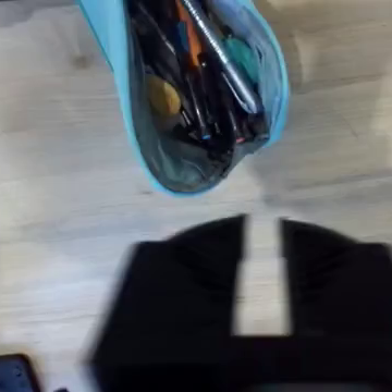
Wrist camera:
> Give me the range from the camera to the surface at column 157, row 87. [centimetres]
32.7
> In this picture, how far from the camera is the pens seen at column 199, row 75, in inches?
12.3
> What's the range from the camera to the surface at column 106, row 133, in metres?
0.385
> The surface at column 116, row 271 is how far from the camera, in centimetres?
42.8
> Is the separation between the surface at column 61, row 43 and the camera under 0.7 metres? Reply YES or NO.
YES
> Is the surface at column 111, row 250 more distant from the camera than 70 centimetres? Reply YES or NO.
NO
